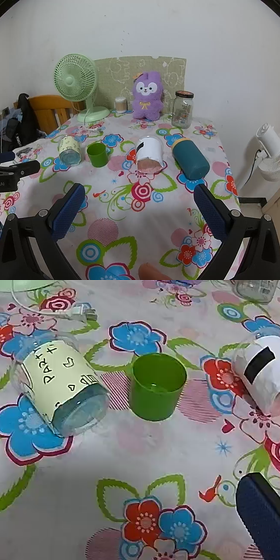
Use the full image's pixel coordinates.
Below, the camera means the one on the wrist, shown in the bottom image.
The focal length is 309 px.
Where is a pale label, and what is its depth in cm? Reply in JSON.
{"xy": [61, 387], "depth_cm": 24.6}
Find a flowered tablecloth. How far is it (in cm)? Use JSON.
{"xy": [52, 533], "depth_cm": 21.8}
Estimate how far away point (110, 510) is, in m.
0.236
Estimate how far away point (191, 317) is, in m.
0.451
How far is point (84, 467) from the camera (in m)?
0.264
